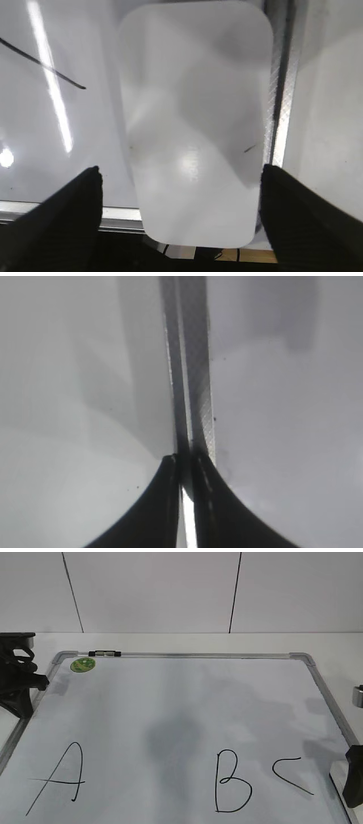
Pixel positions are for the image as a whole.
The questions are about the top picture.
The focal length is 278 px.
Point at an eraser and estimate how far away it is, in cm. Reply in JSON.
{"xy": [196, 124], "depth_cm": 12.1}
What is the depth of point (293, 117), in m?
0.156
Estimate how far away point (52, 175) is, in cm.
18.6
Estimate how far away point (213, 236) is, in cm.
15.7
